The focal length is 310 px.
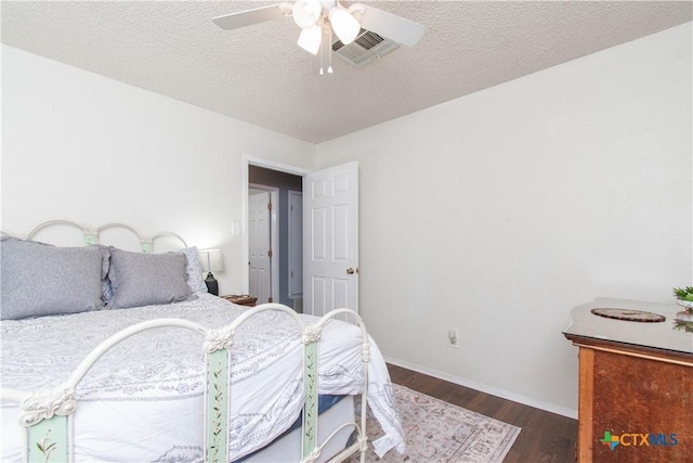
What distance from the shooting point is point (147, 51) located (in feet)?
6.74

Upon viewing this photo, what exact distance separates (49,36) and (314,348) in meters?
2.43

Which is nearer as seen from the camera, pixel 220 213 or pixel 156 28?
pixel 156 28

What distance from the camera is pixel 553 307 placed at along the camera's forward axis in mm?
2246

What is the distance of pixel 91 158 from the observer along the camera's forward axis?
228 cm

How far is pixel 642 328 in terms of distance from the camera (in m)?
1.22

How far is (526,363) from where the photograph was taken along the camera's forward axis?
2.35 metres

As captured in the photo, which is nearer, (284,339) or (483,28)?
(284,339)

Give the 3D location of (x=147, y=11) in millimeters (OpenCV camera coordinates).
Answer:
(-1077, -1191, 1701)

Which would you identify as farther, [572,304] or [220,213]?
[220,213]

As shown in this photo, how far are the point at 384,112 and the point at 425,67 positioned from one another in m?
0.79

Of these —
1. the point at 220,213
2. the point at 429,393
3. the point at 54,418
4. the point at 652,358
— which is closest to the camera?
the point at 54,418

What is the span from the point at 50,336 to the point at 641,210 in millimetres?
3225

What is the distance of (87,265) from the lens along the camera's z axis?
1.85m

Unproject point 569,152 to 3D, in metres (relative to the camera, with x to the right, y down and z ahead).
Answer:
(1.57, -0.56, 2.21)

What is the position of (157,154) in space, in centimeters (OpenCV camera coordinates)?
(-157, -64, 262)

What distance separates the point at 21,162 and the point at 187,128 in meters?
1.14

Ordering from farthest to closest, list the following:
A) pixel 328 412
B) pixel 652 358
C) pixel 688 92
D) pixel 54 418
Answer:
pixel 688 92 → pixel 328 412 → pixel 652 358 → pixel 54 418

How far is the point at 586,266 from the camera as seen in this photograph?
2129mm

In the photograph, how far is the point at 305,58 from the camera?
6.94ft

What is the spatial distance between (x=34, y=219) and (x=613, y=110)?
385cm

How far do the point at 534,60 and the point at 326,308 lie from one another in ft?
9.60

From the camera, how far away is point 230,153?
10.2ft
